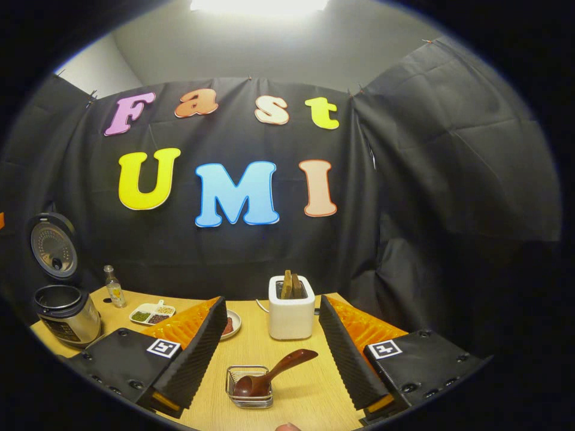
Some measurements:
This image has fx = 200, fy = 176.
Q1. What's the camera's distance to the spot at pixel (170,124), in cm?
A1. 77.2 centimeters, roughly.

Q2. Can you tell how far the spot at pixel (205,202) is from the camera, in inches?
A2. 30.8 inches or so.

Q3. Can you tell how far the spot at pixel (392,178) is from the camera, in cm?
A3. About 81.5 centimeters.

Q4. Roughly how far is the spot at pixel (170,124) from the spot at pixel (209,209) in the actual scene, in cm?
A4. ~60.0 centimeters

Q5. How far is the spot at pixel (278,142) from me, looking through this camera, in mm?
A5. The depth is 899 millimeters.

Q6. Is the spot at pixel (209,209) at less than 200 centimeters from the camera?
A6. yes

